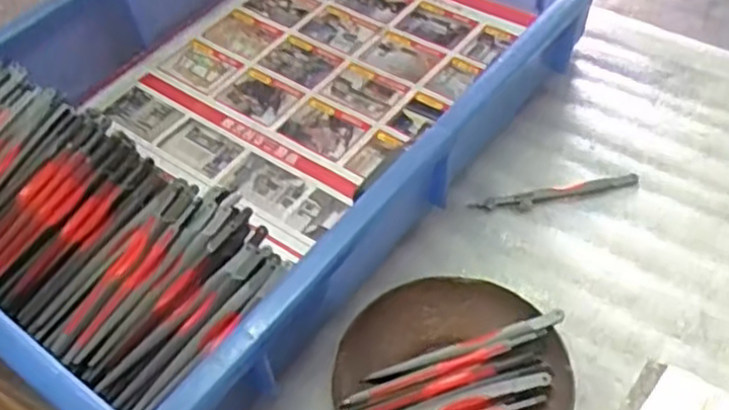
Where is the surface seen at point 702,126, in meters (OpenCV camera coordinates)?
(0.222, -0.052, 0.470)

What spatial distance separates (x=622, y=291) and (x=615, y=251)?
0.028 metres

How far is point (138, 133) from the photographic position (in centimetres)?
49.5

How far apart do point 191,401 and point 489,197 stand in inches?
8.52

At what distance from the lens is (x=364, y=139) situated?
18.91 inches

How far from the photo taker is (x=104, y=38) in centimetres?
50.0

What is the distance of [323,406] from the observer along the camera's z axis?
0.358 m

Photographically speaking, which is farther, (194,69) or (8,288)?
(194,69)

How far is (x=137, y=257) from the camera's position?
1.234 feet

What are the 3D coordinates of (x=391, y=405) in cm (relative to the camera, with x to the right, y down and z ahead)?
(1.3, 9.6, 35.0)

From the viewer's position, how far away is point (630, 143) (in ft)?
1.523

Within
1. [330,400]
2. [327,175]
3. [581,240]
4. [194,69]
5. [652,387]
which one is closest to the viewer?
[652,387]

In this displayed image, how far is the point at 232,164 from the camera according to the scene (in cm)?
47.7

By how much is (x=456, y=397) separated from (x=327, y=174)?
0.174 m

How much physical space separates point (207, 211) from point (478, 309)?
0.502 feet

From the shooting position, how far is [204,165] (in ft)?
1.571

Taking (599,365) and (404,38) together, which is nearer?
(599,365)

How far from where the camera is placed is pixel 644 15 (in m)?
0.552

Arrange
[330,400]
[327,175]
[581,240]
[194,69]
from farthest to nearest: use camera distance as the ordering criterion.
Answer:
[194,69] > [327,175] > [581,240] > [330,400]

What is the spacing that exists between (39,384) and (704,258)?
1.128 feet

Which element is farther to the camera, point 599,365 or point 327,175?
point 327,175

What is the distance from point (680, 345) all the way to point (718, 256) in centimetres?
6.5

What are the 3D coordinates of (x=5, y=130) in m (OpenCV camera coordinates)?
(-0.205, -0.043, 0.426)
